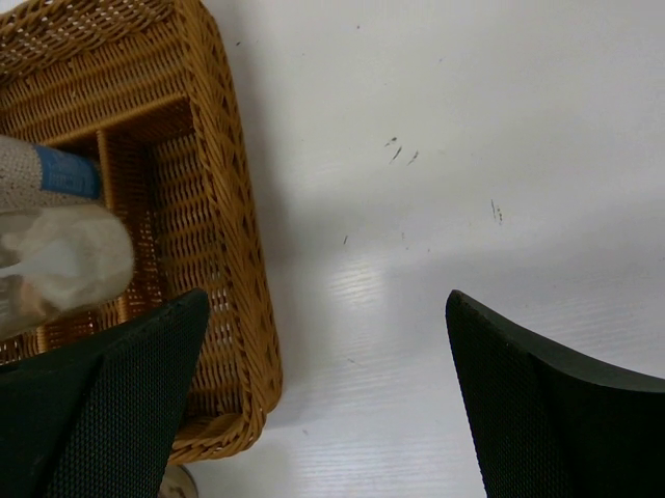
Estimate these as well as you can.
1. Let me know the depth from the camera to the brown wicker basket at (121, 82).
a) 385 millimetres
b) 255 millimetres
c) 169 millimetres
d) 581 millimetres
a
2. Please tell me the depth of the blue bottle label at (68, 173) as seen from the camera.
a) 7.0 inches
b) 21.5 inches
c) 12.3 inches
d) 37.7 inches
c
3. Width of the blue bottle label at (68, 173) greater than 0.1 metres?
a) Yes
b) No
b
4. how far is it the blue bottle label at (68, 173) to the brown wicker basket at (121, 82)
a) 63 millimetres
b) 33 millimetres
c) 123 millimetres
c
